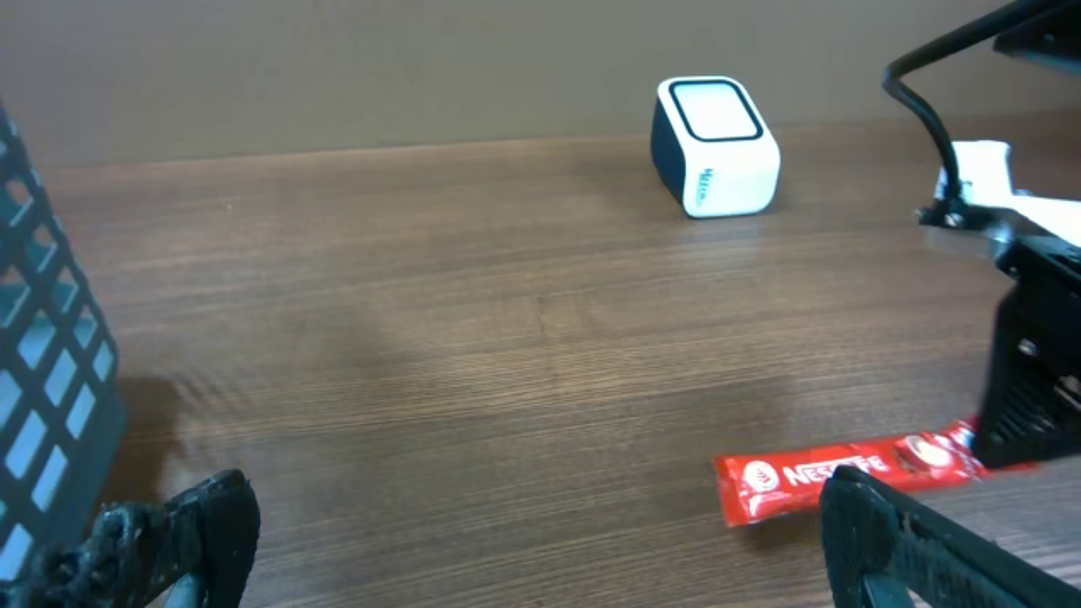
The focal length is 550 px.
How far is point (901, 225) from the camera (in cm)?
49.3
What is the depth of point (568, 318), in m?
0.39
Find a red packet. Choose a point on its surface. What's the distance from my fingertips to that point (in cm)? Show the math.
Where the fingertips would meet: pixel (537, 499), depth: about 9.5 cm
Red packet: pixel (771, 482), depth: about 25.5 cm
Ahead = object depth - fingertip depth = 25.5 - 9.5 = 16.0 cm
Right of the fingertips: about 10.8 cm
Down from the fingertips: about 4.9 cm
Distance = sqrt(ahead^2 + right^2 + down^2) = sqrt(16.0^2 + 10.8^2 + 4.9^2) = 19.9 cm
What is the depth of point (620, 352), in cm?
36.2
